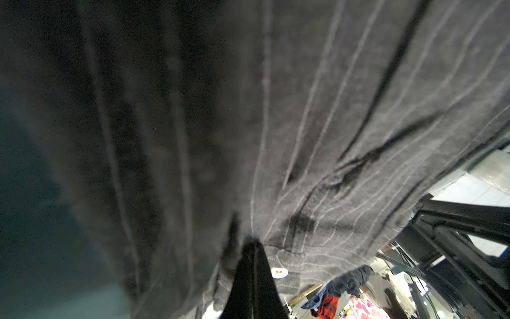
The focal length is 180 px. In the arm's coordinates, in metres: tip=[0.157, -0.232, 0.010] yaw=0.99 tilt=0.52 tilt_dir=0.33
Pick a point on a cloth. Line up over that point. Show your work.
Cloth: at (367, 80)
Going straight down, the gripper lands at: (245, 244)
Offset right in the image ≈ 0.037 m
Offset up in the image ≈ 0.082 m
Image right, in the arm's axes = (cos(yaw), sin(yaw)) = (cos(0.99), sin(0.99)) = (0.549, 0.836)
Image up, in the arm's axes = (-sin(yaw), cos(yaw)) = (-0.836, 0.549)
Move = offset right × image right + offset up × image up = 0.037 × (0.549, 0.836) + 0.082 × (-0.836, 0.549) = (-0.048, 0.076) m
Goal = tip + move = (0.157, -0.232) + (-0.048, 0.076) = (0.109, -0.156) m
Distance to move = √((-0.048)² + 0.076²) = 0.090 m
Lined up before moving (within 0.02 m)? 0.090 ≥ 0.02, so no
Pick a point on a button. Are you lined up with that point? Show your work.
Button: at (279, 273)
Going straight down, the gripper lands at: (245, 244)
Offset right in the image ≈ 0.016 m
Offset up in the image ≈ -0.028 m
Image right, in the arm's axes = (cos(yaw), sin(yaw)) = (cos(0.99), sin(0.99)) = (0.549, 0.836)
Image up, in the arm's axes = (-sin(yaw), cos(yaw)) = (-0.836, 0.549)
Move = offset right × image right + offset up × image up = 0.016 × (0.549, 0.836) + (-0.028) × (-0.836, 0.549) = (0.032, -0.002) m
Goal = tip + move = (0.157, -0.232) + (0.032, -0.002) = (0.189, -0.234) m
Distance to move = √(0.032² + (-0.002)²) = 0.032 m
Lined up (within 0.02 m)? 0.032 ≥ 0.02, so no
